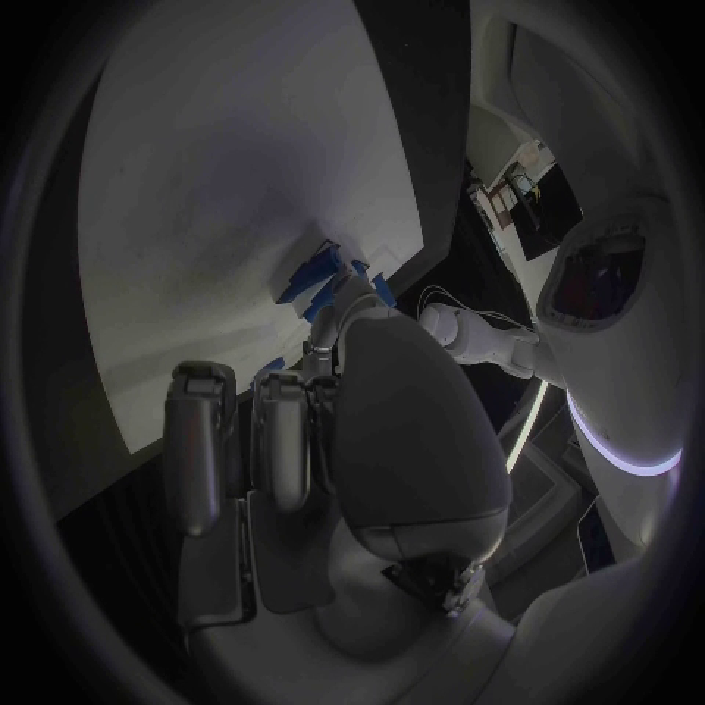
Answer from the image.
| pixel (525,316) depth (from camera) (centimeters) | 119.6 |
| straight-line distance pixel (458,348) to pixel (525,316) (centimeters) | 137.2 |
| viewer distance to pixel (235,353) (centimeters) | 15.9 |
